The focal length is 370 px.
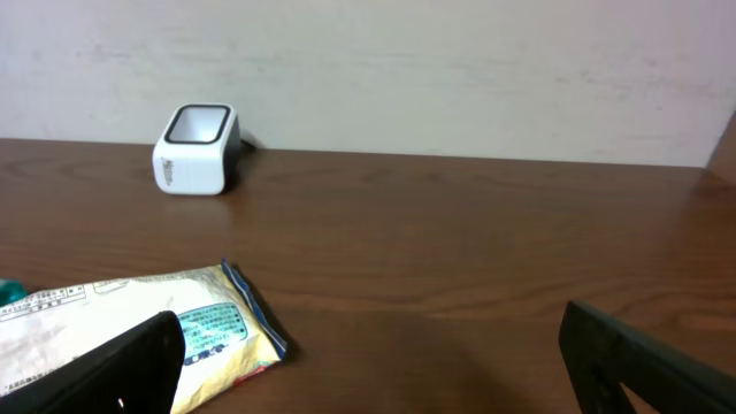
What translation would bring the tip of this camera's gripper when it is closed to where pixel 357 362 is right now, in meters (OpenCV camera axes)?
(-0.006, 0.083, 0.185)

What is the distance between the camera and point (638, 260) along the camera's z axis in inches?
15.69

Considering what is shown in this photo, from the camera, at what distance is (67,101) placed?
1.886 feet

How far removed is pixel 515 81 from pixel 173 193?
0.500 m

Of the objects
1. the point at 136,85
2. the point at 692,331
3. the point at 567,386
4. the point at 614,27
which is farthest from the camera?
the point at 136,85

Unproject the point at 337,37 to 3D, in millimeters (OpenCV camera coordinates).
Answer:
(-38, -234, 517)

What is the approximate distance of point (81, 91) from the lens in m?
0.566

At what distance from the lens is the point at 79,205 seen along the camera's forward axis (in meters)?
0.448

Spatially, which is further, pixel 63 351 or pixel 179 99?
pixel 179 99

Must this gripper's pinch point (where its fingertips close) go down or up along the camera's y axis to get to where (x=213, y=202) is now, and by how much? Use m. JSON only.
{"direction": "up", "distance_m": 0.038}

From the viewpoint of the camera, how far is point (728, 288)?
0.366 metres

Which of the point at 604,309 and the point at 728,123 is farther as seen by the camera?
the point at 728,123

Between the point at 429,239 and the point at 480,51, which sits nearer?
the point at 429,239

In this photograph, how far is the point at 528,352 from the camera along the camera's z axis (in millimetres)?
294

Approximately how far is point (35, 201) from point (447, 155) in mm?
564

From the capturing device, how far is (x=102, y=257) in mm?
370

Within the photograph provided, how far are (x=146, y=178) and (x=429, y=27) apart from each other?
0.441 meters

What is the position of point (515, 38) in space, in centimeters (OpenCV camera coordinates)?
(20.9, -23.1, 51.3)

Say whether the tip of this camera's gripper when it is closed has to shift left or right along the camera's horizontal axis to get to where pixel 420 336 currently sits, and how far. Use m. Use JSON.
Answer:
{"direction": "right", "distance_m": 0.045}

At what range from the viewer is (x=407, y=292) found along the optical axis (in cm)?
34.4

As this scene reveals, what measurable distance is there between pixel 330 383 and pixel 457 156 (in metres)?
0.436

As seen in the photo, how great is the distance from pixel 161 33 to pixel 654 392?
631 mm

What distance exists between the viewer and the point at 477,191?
0.516 metres

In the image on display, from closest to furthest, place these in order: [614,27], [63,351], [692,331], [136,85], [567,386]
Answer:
[63,351]
[567,386]
[692,331]
[614,27]
[136,85]

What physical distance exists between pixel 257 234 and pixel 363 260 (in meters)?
0.125

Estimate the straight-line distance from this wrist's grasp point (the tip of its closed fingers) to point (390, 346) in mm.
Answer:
214

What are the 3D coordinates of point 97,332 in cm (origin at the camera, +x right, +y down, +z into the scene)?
(-17.5, 8.3, 24.2)
